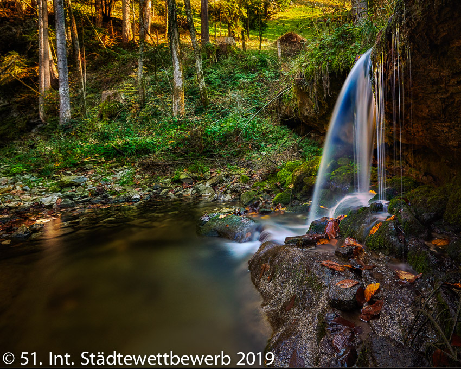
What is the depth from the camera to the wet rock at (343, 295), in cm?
218.8
